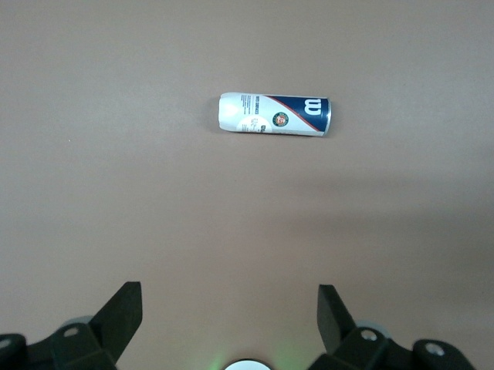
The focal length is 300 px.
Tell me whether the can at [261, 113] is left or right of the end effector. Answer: right
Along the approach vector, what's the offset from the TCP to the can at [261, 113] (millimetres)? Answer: 413
